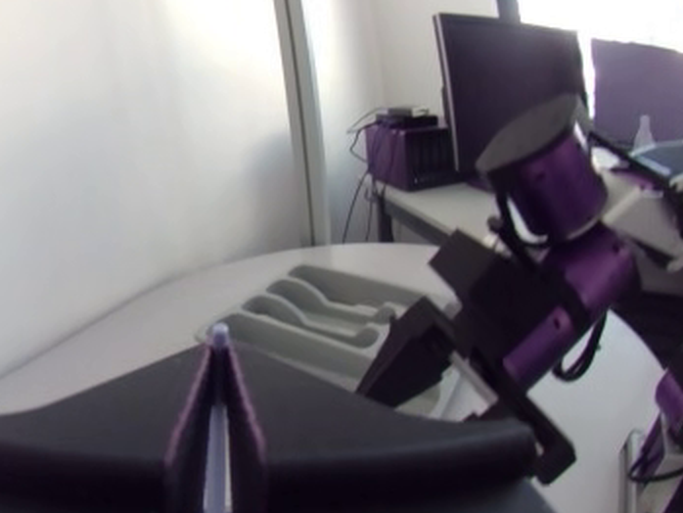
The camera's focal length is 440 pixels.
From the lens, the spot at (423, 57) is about 79.7 inches away.
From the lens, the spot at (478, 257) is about 8.2 inches away.
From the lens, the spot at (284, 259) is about 38.8 inches away.
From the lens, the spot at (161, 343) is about 26.8 inches away.
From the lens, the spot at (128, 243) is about 32.2 inches away.
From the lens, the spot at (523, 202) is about 8.5 inches away.
